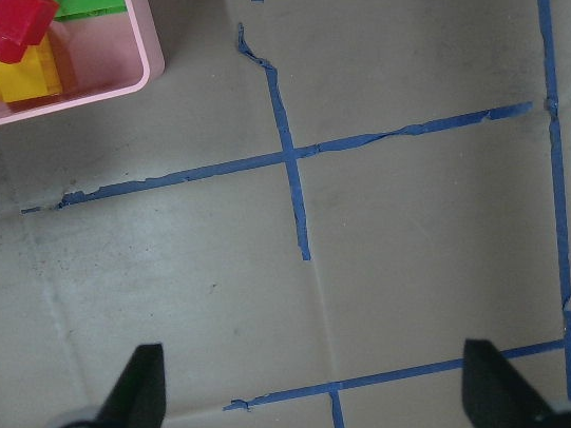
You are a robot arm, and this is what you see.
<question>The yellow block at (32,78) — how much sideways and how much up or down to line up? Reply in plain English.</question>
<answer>The sideways and vertical offset from the gripper's axis to the yellow block at (32,78) is 20.7 cm to the left and 11.0 cm up.</answer>
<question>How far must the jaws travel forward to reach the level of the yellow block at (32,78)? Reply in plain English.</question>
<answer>Moving straight along its axis, the tool tip reaches the level of the yellow block at (32,78) after 24.6 cm.</answer>
